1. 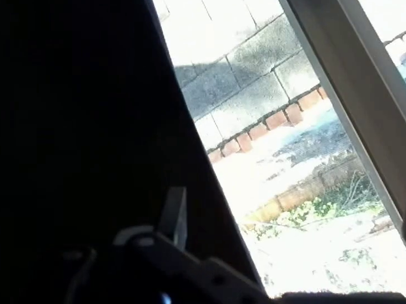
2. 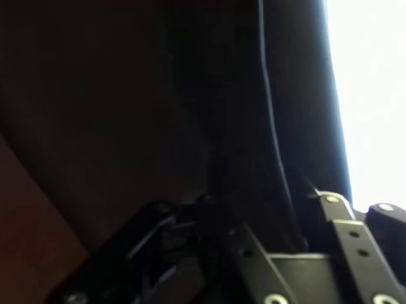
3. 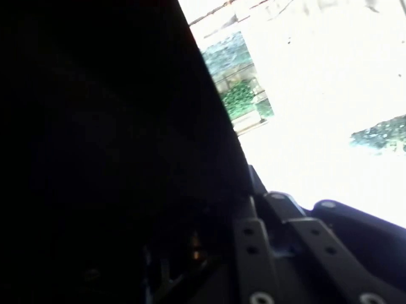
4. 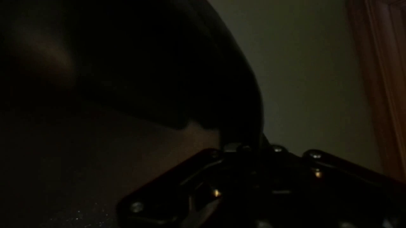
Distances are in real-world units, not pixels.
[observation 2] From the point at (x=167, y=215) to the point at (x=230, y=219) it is 23 mm.
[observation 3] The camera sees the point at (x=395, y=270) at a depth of 105 mm.
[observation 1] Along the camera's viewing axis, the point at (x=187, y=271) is 94 mm out.
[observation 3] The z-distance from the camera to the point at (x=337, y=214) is 120 mm.
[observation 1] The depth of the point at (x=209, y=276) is 92 mm.
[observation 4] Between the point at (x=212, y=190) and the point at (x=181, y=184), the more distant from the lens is the point at (x=212, y=190).
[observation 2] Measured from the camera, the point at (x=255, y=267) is 80 mm away.
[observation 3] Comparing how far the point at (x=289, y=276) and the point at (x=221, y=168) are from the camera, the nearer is the point at (x=289, y=276).
